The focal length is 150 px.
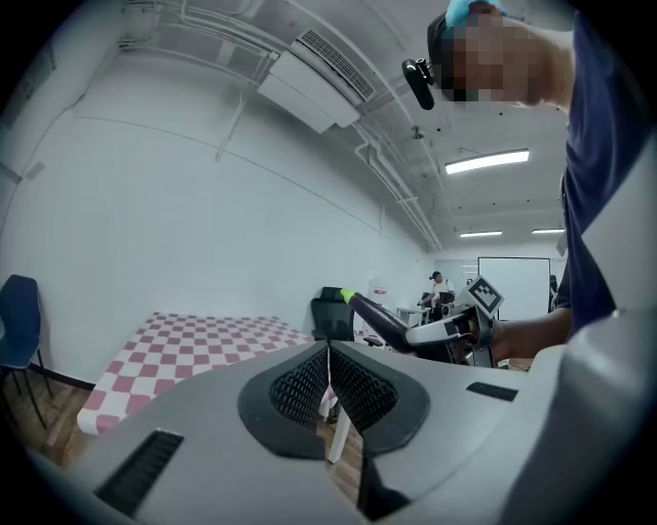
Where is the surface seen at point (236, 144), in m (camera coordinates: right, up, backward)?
(-0.678, 0.888, -0.894)

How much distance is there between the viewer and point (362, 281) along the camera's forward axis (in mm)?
1768

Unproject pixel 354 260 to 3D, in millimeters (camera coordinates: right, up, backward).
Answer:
(300, 15, -1682)

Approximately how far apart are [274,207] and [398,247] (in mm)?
1955

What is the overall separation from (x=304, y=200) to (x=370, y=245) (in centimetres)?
97.2

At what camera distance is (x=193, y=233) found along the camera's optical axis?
31.54 inches

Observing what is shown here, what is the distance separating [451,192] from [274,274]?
326.8 centimetres

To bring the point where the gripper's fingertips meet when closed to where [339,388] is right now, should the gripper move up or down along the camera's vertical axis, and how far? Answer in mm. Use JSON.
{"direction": "down", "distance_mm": 29}

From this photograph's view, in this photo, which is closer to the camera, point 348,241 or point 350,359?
point 350,359

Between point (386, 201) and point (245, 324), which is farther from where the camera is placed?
point (386, 201)

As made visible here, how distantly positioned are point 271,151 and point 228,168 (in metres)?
0.391

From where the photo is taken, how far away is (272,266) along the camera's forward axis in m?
1.145

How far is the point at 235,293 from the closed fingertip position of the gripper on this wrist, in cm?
109.3

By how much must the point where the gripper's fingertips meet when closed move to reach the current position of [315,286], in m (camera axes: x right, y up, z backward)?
(-0.113, -0.166, -1.270)

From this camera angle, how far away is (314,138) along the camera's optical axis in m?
1.324

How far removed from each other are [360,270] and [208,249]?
146.2 centimetres

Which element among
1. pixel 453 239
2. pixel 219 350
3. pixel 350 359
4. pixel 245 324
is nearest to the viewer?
pixel 350 359

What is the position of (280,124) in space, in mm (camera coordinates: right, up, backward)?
(-417, 1238, -1086)

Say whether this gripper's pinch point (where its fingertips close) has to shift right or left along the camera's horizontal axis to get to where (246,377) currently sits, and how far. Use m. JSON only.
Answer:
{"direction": "left", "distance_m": 0.047}

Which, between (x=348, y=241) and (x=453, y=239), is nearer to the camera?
(x=348, y=241)

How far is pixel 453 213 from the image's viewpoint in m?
2.910

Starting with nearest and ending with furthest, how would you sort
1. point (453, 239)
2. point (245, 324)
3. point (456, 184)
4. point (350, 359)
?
point (350, 359)
point (245, 324)
point (456, 184)
point (453, 239)

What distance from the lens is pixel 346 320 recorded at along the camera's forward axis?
1.287 m

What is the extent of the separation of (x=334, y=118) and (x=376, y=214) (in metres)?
1.234

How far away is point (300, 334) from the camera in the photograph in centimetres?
96.0

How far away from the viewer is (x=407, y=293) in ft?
8.374

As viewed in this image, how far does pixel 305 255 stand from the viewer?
1.317m
